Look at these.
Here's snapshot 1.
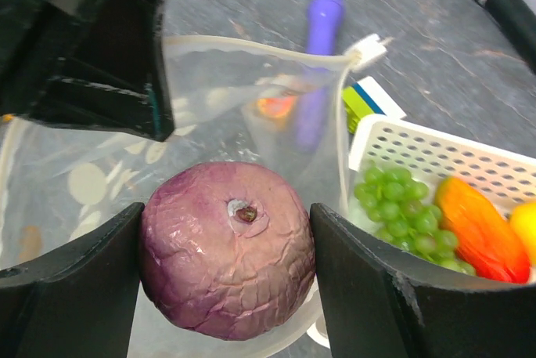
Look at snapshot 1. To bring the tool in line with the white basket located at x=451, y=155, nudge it right.
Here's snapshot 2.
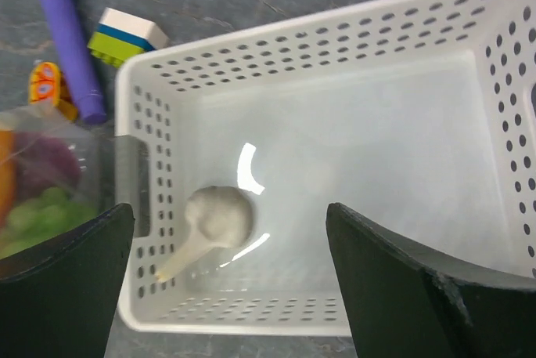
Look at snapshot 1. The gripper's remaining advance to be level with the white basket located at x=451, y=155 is 5.2 in.
